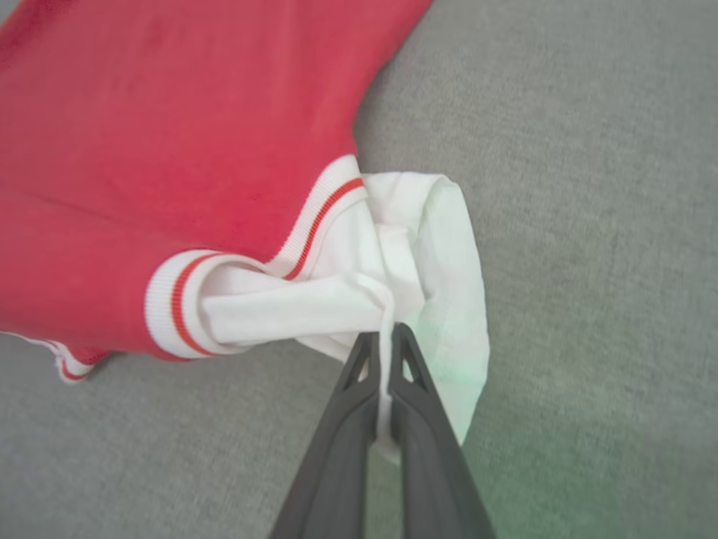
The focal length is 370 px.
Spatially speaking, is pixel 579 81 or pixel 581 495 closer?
pixel 581 495

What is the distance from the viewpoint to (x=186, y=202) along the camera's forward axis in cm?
17.7

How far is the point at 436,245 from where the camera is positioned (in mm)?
134

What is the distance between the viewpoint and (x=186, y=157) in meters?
0.190

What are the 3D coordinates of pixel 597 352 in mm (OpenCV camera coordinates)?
(85, 29, 123)

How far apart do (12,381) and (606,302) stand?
0.858ft

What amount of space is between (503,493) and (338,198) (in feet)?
0.387

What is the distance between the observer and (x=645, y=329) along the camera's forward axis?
12.3 cm

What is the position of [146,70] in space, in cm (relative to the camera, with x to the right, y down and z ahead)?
(-12.4, -11.6, 22.9)

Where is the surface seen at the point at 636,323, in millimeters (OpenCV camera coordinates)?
(100, 19, 124)

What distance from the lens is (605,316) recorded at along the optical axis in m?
0.127

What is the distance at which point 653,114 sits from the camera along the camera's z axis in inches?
6.44

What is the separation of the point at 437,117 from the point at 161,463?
0.194 metres

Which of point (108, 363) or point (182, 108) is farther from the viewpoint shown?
point (182, 108)

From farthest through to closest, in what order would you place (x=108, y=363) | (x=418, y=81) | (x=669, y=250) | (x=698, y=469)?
1. (x=418, y=81)
2. (x=108, y=363)
3. (x=669, y=250)
4. (x=698, y=469)

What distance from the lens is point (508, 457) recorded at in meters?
0.115

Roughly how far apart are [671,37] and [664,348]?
17.6 cm

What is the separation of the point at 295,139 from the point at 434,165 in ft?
0.217

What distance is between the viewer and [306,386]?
13.9 centimetres

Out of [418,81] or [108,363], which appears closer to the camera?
[108,363]

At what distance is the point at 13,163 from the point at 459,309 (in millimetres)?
256

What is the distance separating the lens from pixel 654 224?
139 mm

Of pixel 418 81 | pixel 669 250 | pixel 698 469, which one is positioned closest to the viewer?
pixel 698 469
